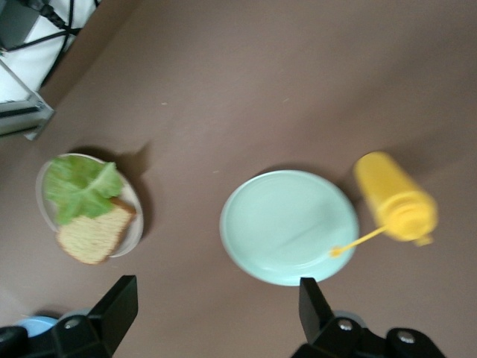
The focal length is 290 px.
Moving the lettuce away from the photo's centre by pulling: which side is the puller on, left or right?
left

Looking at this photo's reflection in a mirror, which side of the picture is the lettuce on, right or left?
right

